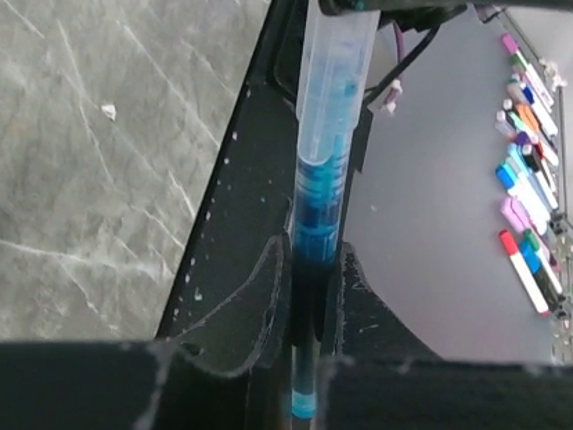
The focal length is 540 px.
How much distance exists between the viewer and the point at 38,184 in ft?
0.924

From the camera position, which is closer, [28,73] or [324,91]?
[324,91]

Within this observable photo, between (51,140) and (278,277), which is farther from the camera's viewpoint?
(51,140)

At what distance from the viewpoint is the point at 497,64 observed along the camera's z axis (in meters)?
0.708

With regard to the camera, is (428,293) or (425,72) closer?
(428,293)

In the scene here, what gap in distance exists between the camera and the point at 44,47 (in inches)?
11.69

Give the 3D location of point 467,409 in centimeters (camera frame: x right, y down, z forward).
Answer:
(1.0, 1.1, 3.1)

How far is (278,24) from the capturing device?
0.422m

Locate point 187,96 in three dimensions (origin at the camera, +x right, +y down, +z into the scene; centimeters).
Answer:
(-6.3, -7.7, 35.4)

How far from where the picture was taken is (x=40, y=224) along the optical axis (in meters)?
0.279

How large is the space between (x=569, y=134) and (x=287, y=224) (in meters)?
0.898

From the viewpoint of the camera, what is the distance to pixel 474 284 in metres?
0.541

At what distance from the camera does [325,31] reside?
8.9cm

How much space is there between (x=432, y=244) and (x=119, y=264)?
0.997ft

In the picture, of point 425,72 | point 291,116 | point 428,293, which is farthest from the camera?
point 425,72

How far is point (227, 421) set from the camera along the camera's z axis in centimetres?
5.1

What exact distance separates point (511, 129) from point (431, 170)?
0.708 feet

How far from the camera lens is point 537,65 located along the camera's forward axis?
0.823m

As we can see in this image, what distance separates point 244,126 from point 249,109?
0.015 meters

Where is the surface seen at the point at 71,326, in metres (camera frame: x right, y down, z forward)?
(-0.105, 0.055, 0.280)

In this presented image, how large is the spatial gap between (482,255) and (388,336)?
1.709 ft

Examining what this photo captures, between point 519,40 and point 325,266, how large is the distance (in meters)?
0.817

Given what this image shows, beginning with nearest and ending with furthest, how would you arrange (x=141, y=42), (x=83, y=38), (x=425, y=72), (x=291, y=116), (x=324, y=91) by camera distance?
(x=324, y=91) < (x=83, y=38) < (x=141, y=42) < (x=291, y=116) < (x=425, y=72)
